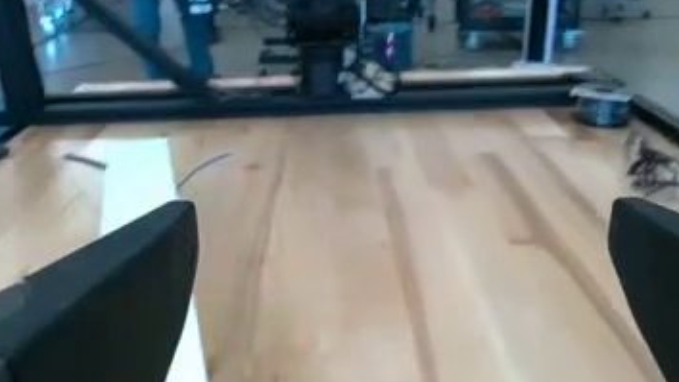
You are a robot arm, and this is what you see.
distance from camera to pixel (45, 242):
493 mm
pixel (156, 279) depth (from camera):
90 mm
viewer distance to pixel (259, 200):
548 mm
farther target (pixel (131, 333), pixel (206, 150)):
Pixel (206, 150)
